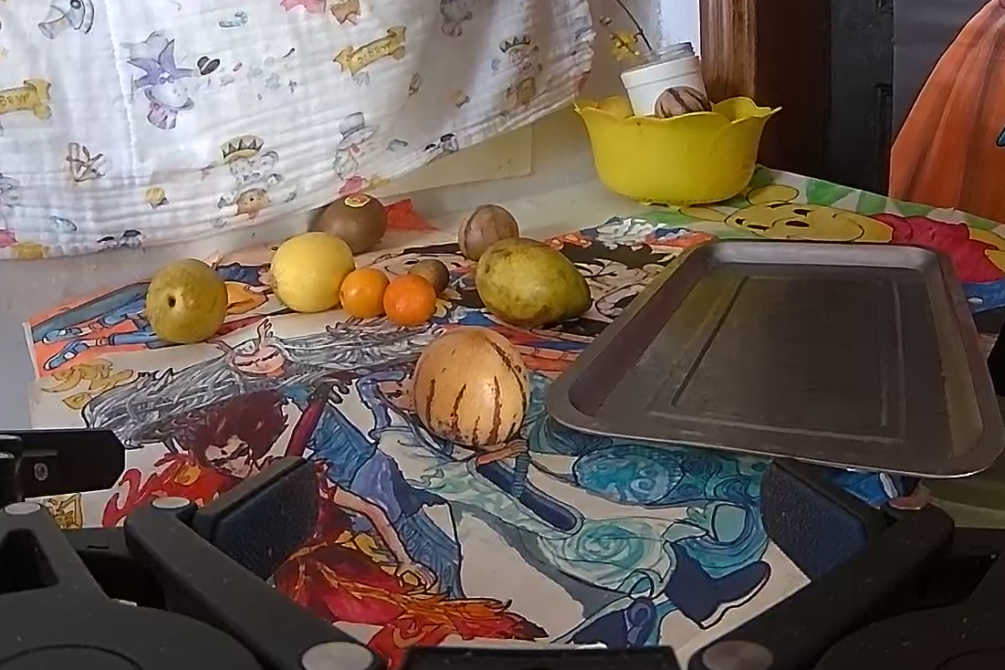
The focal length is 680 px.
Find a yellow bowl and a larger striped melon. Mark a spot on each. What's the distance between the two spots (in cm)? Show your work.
Yellow bowl: at (672, 152), depth ≈ 62.4 cm
Larger striped melon: at (469, 387), depth ≈ 27.4 cm
Difference across the image ≈ 23.2 cm
Depth difference = 62.4 − 27.4 = 35.0 cm
Straight-line distance = √(difference across the image² + depth difference²) = √(23.2² + 35.0²) = 42.0 cm
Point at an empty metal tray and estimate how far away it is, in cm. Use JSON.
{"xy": [788, 355], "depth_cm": 35.2}
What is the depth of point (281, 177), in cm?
52.1
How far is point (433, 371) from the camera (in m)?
0.280
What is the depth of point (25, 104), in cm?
37.3
